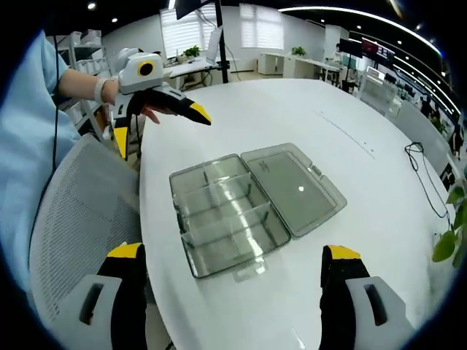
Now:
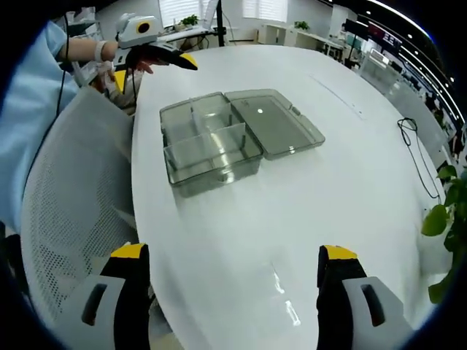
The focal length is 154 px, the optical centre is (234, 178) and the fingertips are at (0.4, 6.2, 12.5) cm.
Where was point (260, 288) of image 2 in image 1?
out of view
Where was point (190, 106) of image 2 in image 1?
[203, 170]
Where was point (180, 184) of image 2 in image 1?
[204, 277]
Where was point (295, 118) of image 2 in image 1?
[316, 179]
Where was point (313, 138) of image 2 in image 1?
[335, 202]
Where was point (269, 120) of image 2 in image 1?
[290, 185]
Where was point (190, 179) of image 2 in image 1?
[214, 273]
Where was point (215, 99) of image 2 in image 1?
[231, 163]
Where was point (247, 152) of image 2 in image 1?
[273, 233]
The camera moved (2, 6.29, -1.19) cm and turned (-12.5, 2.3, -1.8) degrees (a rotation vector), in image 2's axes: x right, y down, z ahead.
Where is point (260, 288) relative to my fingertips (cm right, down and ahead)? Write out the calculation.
In image 1: out of view, so can't triangulate
Depth by eye ≈ 14.9 cm
Right of the camera ≈ 3.1 cm
Down from the camera ≈ 13.1 cm
Offset = (right, down, depth) − fingertips = (3.1, 13.1, 14.9) − (0.4, 6.2, 12.5) = (2.7, 6.9, 2.4) cm
Between the fingers? no
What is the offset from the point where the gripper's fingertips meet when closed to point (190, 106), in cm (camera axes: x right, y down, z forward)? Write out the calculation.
In image 1: (203, 170)
Lens distortion: too large to triangulate
Depth by eye ≈ 24.3 cm
Right of the camera ≈ -7.6 cm
Down from the camera ≈ -12.8 cm
Offset = (right, down, depth) − fingertips = (-7.6, -12.8, 24.3) − (0.4, 6.2, 12.5) = (-8.0, -19.0, 11.8) cm
Between the fingers? no
